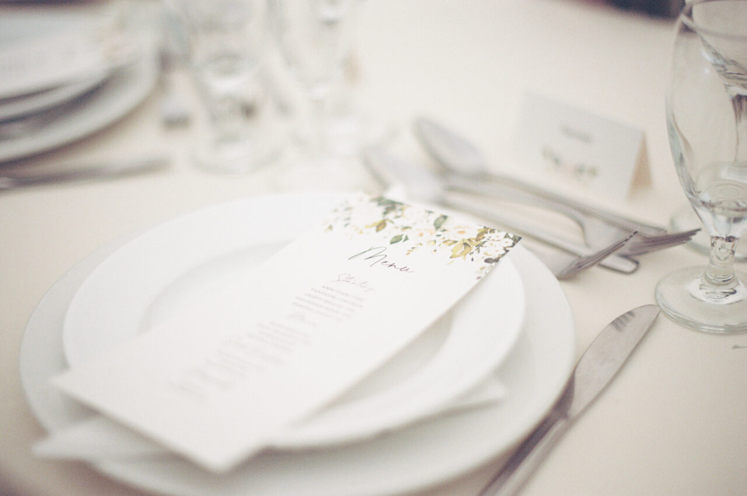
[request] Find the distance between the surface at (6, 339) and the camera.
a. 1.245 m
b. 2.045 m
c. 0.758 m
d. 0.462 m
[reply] d.
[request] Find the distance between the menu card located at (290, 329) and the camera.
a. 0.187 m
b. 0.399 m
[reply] b.
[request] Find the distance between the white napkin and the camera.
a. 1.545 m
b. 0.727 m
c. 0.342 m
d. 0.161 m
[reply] c.
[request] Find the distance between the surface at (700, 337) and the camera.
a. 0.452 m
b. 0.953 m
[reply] a.
